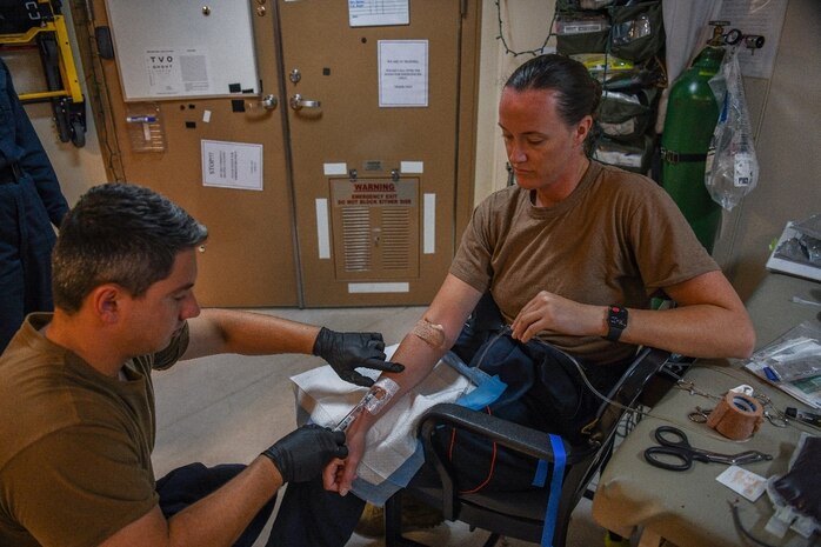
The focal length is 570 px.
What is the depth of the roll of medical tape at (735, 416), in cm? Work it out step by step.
Opposite edges: (717, 403), (759, 429)
Physical size across the view ≈ 8.2 cm
Size in the image = √((759 - 717)² + (429 - 403)²) = 49 px
Distance = focal length · physical size / size in the image = 570 · 8.2 / 49 = 95.4 cm
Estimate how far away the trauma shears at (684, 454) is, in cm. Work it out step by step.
Opposite edges: (657, 427), (771, 459)
Physical size across the view ≈ 19.0 cm
Size in the image = √((771 - 657)² + (459 - 427)²) = 118 px
Distance = focal length · physical size / size in the image = 570 · 19.0 / 118 = 91.8 cm
